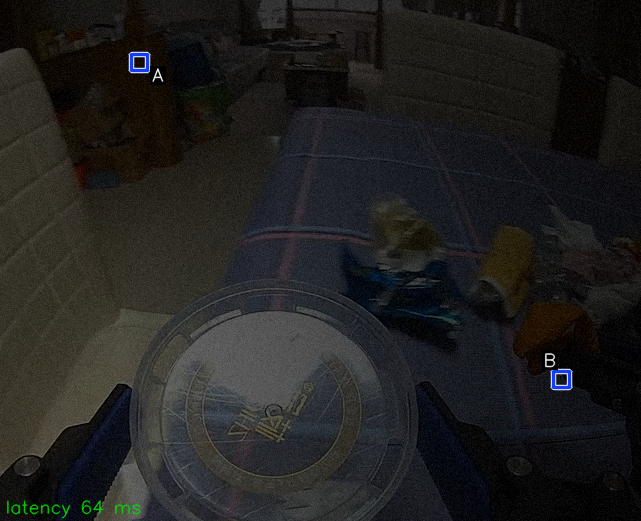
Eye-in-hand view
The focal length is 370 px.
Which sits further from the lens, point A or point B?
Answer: Point A.
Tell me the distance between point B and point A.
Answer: 2290 mm.
